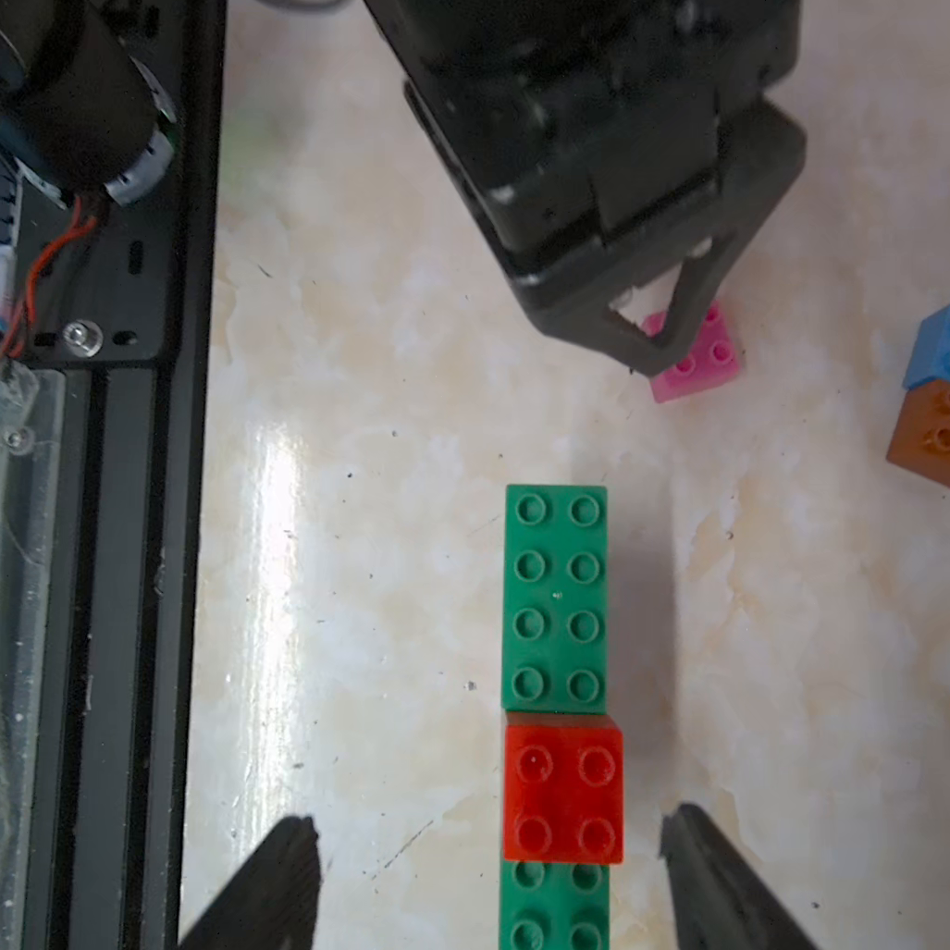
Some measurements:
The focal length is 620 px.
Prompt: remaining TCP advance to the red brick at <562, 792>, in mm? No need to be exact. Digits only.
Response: 51

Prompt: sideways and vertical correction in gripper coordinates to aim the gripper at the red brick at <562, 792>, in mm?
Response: 17 to the right, then 48 down

